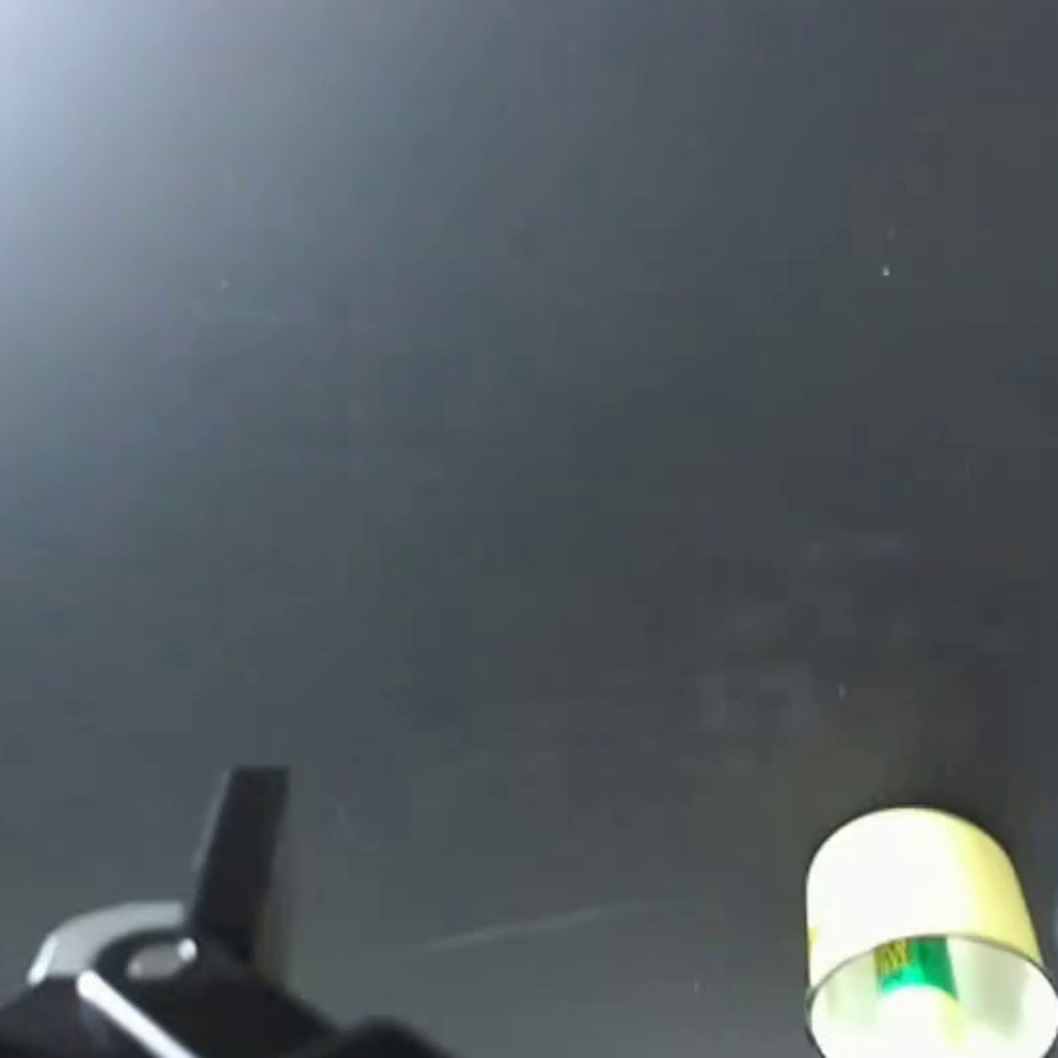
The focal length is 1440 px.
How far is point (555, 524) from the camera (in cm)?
57.0
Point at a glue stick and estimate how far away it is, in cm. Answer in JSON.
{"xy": [913, 964], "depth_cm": 55.4}
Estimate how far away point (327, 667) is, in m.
0.63
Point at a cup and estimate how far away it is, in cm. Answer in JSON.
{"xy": [909, 872], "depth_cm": 57.6}
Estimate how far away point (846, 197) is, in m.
0.48
